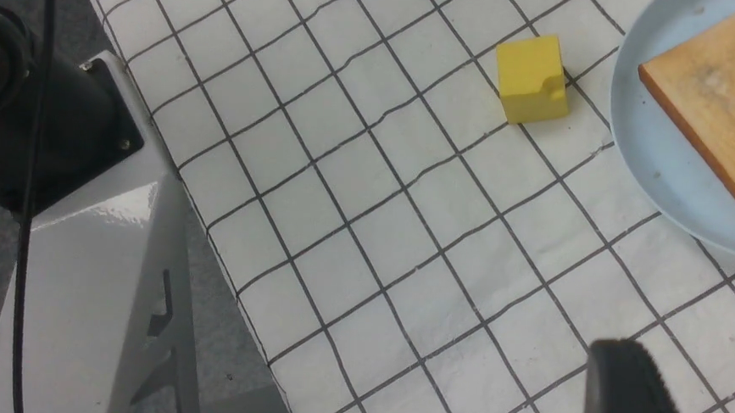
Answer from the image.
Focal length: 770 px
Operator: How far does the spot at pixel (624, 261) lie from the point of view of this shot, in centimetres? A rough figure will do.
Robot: That's 40 centimetres.
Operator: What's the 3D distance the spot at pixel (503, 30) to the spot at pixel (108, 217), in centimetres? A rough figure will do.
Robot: Best guess: 28 centimetres.
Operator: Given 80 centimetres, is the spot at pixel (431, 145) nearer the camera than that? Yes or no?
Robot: Yes.
